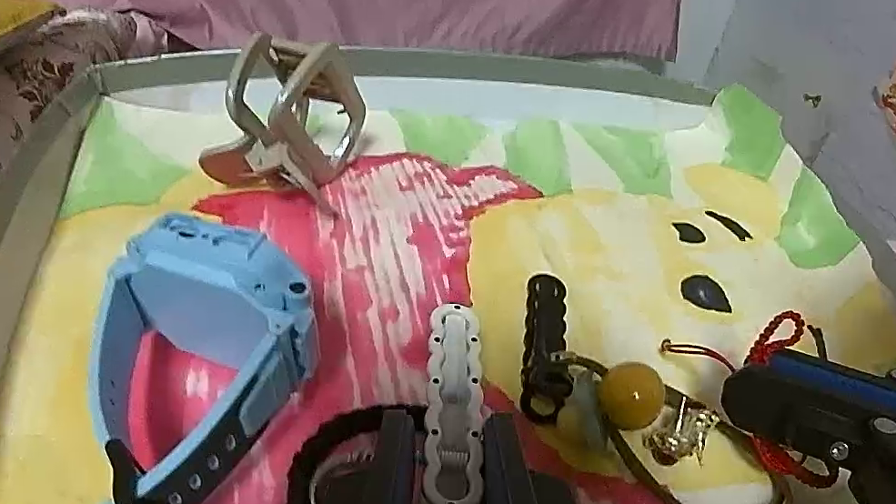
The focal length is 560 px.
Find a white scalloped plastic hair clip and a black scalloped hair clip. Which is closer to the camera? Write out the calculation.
White scalloped plastic hair clip: pixel (454, 383), depth ≈ 13.3 cm
Black scalloped hair clip: pixel (543, 347), depth ≈ 16.5 cm
Comparison: 13.3 < 16.5
Answer: white scalloped plastic hair clip
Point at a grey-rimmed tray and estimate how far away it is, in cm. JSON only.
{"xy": [2, 237], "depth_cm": 13.6}
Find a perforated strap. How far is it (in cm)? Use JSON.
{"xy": [211, 347], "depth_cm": 13.5}
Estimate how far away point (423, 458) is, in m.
0.12
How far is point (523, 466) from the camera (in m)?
0.10
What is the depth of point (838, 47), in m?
0.92
